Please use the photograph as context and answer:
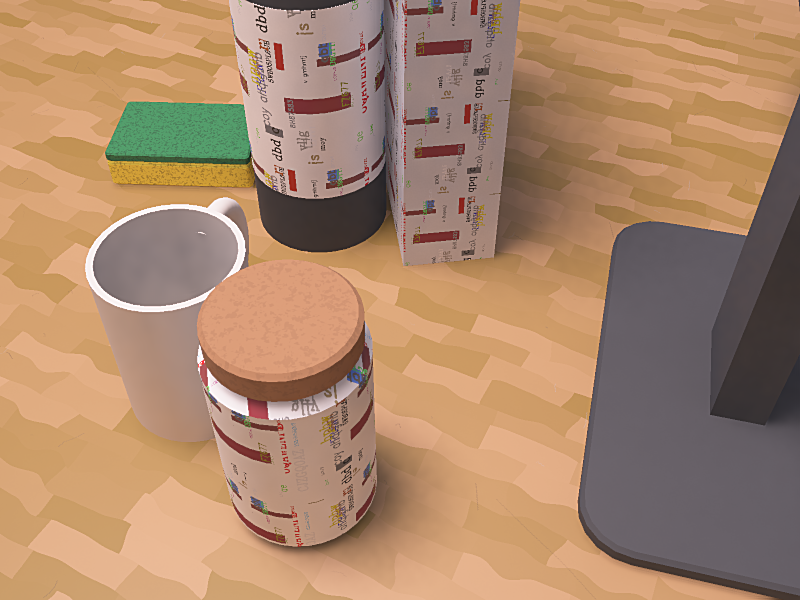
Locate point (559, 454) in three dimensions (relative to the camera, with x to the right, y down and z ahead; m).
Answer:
(0.075, 0.072, 0.421)

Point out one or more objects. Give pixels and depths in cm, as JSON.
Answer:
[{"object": "mug", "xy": [164, 275], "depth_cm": 43.2}, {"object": "sponge", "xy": [181, 145], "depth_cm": 54.8}]

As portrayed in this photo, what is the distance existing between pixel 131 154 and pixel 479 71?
233 millimetres

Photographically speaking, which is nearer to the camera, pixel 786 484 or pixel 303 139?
pixel 786 484

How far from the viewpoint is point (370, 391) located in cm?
34.6

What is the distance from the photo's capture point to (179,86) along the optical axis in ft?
2.093

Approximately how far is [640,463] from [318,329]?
17.4 centimetres

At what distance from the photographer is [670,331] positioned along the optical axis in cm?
46.2

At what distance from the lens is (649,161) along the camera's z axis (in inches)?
22.74

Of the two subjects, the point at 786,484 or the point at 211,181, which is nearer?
the point at 786,484

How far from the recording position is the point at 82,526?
1.296 feet

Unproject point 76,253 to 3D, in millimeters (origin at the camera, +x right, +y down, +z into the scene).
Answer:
(-186, -27, 517)

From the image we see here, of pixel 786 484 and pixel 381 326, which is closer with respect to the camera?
pixel 786 484

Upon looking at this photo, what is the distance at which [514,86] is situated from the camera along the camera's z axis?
0.638 meters

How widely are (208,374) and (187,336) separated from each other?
5.2 cm

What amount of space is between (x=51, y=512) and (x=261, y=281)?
157 millimetres

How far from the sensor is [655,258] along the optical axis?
0.500 metres

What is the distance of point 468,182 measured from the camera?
0.472 meters
